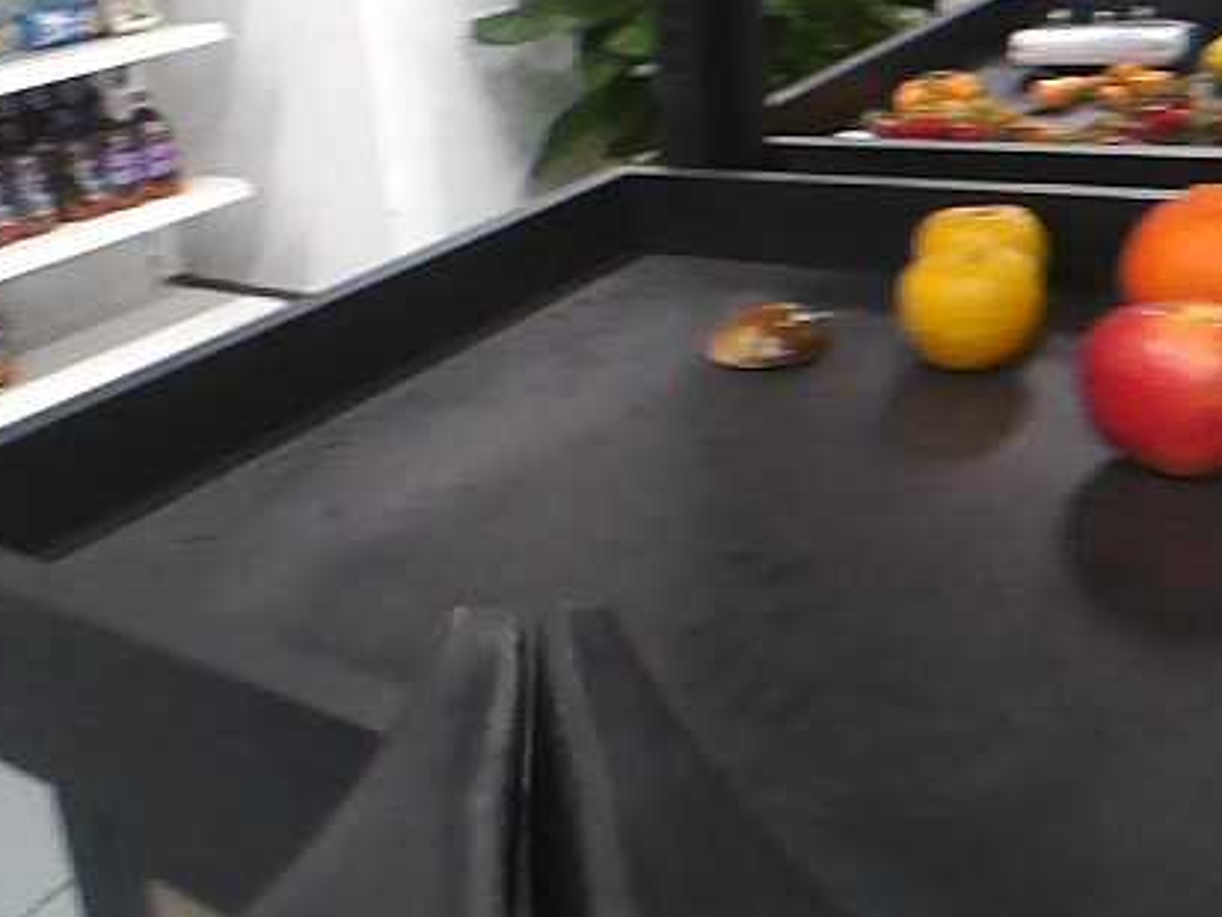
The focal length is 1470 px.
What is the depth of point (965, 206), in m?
1.061
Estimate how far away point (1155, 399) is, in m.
0.725
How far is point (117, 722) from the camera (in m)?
0.609
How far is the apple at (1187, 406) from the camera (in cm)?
73.1
